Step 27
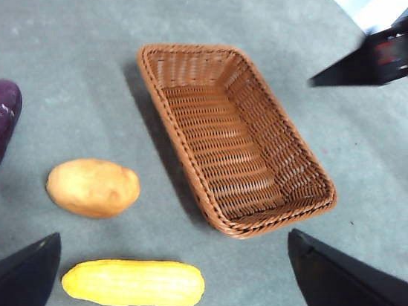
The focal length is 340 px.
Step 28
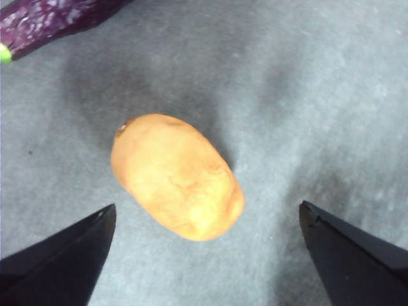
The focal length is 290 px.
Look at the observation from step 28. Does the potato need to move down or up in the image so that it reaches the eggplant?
up
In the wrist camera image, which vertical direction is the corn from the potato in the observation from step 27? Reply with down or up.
down
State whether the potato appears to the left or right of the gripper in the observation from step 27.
left
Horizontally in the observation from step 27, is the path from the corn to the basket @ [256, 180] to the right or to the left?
right
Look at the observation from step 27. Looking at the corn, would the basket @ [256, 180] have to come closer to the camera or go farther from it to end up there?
closer
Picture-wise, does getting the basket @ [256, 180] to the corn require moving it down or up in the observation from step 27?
down
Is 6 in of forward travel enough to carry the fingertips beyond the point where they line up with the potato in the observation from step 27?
No.
